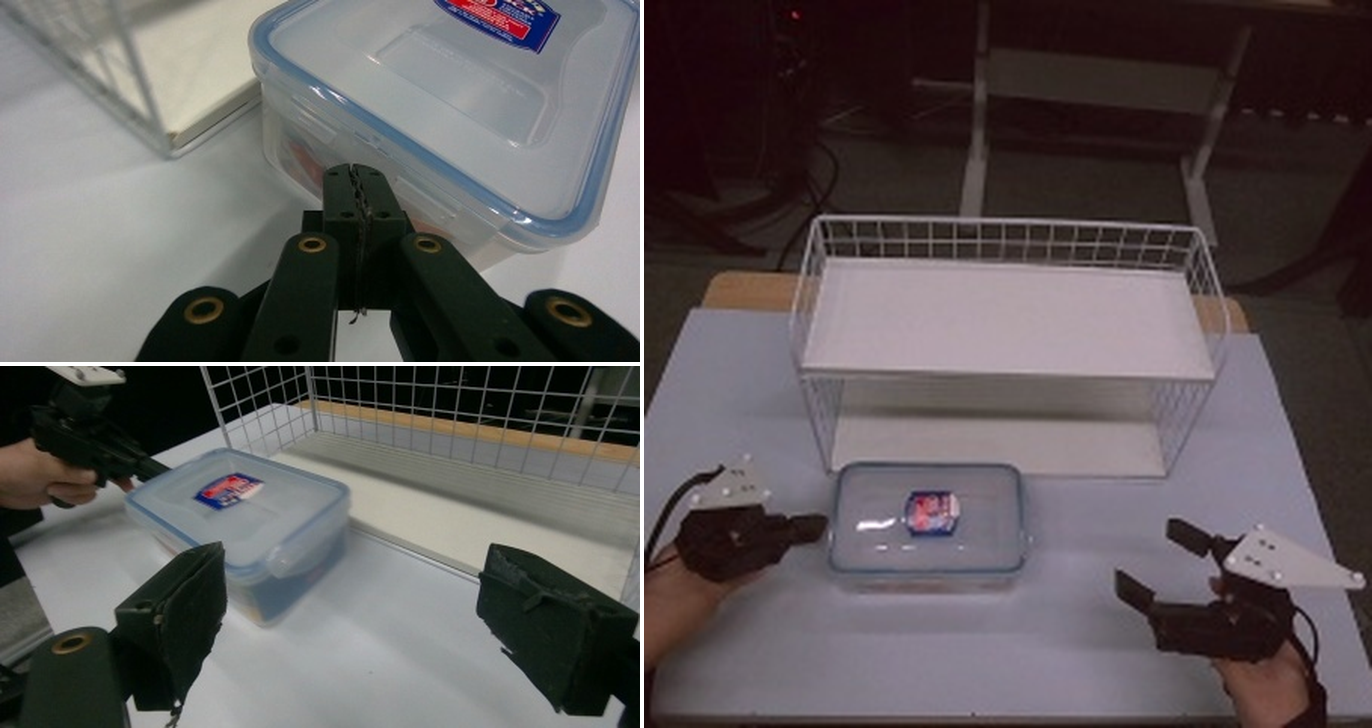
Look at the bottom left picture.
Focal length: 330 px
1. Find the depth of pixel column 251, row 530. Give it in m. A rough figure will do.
0.24 m
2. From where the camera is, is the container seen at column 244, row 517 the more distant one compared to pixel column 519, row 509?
No
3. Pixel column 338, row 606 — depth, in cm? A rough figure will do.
26 cm
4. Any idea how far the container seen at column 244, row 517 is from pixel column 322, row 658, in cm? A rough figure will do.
12 cm
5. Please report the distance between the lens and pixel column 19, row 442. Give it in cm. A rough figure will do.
32 cm
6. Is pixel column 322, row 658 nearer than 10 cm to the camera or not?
No
